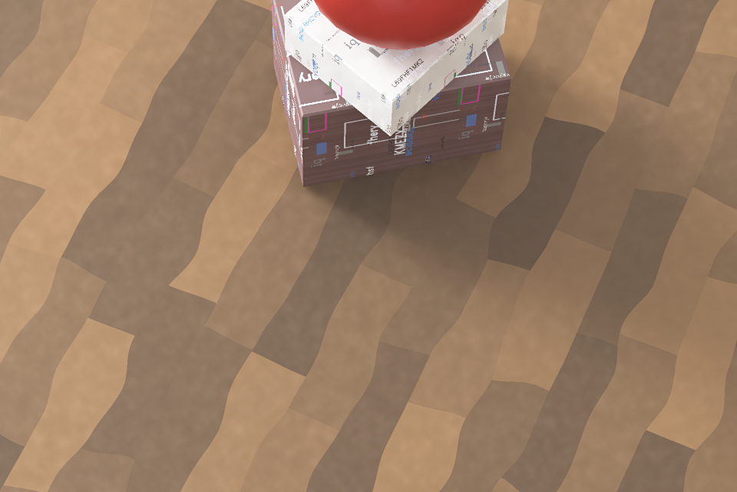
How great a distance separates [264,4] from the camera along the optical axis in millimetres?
922

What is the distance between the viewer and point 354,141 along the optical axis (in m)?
0.854

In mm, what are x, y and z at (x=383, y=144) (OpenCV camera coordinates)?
(6, -42, 862)

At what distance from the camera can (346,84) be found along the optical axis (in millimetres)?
820

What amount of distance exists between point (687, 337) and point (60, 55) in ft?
0.977

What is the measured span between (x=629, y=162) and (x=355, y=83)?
0.142 metres

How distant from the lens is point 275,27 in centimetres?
86.3

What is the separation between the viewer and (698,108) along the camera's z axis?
35.48 inches

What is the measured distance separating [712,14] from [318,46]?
0.206 m

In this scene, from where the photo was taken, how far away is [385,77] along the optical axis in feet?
2.641

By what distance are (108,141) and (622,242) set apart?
0.732 feet

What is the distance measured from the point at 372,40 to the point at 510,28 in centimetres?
15.1

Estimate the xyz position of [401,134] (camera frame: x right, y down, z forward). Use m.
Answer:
(0.014, -0.046, 0.858)

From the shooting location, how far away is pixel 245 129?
2.926 feet

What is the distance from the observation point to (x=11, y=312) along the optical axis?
2.787 ft

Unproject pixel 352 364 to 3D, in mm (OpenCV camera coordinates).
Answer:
(-6, 48, 842)

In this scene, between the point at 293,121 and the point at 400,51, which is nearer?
the point at 400,51

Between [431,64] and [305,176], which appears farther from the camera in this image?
[305,176]

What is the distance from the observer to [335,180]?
88.0 cm

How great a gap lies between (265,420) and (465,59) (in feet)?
0.543
